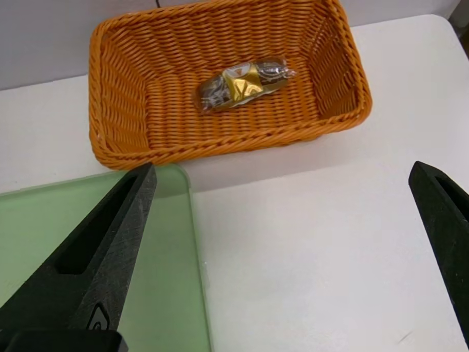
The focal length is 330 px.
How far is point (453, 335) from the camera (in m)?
0.350
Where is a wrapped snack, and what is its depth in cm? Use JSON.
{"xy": [243, 84], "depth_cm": 42.0}
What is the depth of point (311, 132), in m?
0.341
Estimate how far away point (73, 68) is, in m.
0.463
